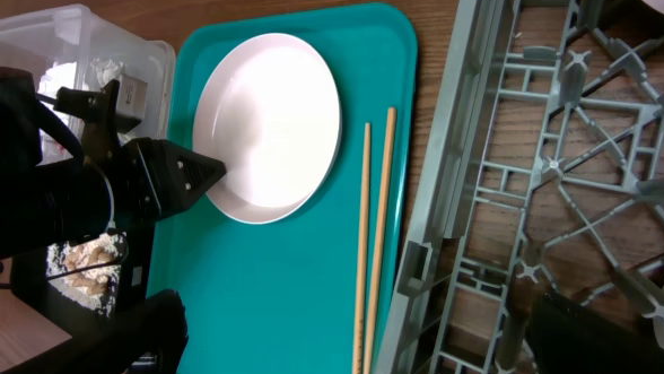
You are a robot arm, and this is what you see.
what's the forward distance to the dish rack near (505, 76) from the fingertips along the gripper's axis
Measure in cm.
20.1
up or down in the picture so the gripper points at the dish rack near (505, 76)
up
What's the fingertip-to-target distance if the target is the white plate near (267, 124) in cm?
30.1
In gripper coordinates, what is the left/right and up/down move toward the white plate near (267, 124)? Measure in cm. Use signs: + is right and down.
-9.3, 3.5
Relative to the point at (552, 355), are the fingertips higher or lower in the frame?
higher
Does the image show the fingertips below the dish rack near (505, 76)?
yes
